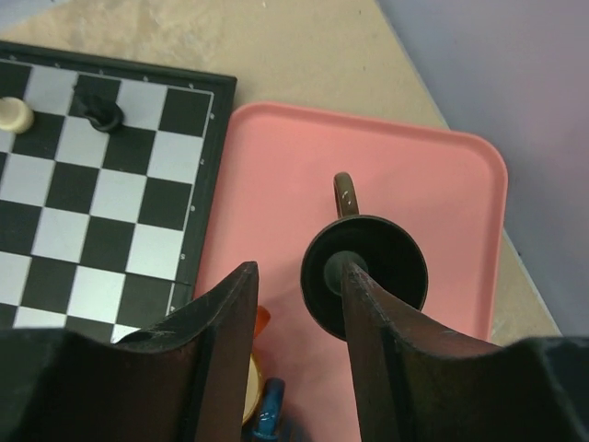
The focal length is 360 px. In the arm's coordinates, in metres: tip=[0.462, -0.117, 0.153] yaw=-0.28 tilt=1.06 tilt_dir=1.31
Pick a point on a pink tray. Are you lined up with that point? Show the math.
Pink tray: at (436, 181)
Where the gripper would land if it went straight down: (302, 275)
Error right in the image ≈ 0.101 m
Error up in the image ≈ 0.075 m
Image right, in the arm's axes = (cos(yaw), sin(yaw)) = (cos(-0.28), sin(-0.28)) = (0.961, -0.276)
Image up, in the arm's axes = (-sin(yaw), cos(yaw)) = (0.276, 0.961)
Move = error right * image right + error up * image up = 0.101 * (0.961, -0.276) + 0.075 * (0.276, 0.961) = (0.118, 0.044) m
New position = tip + move = (0.462, -0.117) + (0.118, 0.044) = (0.580, -0.073) m
Distance to move = sqrt(0.118^2 + 0.044^2) = 0.126 m
Lined up (within 0.02 m)? 0.126 >= 0.02, so no
